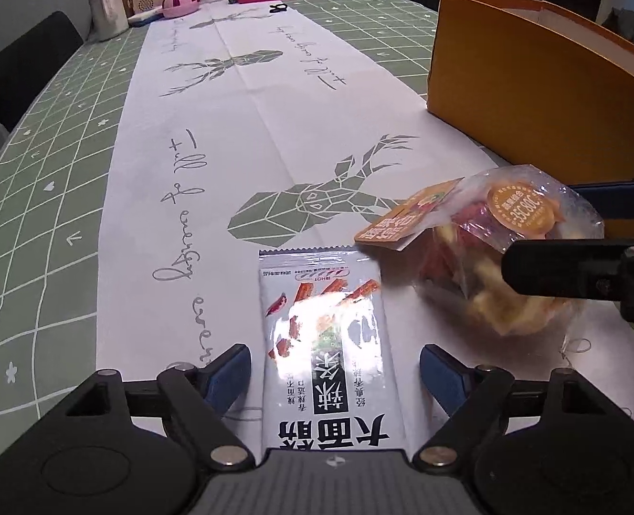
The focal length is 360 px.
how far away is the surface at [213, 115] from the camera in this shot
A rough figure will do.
30 centimeters
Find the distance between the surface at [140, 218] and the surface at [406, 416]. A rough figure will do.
20 centimeters
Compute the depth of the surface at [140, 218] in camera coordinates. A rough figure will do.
22 centimeters
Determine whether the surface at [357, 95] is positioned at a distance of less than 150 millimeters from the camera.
Nope
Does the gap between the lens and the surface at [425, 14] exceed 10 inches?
Yep
